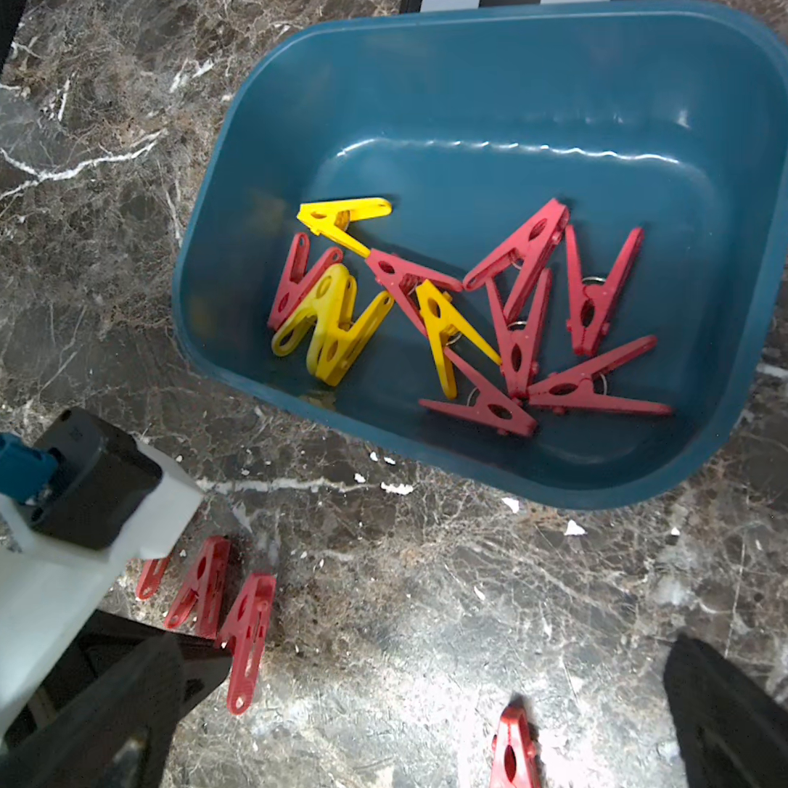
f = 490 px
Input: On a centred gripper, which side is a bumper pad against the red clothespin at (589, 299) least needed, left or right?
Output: left
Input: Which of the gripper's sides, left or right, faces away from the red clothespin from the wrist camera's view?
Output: left
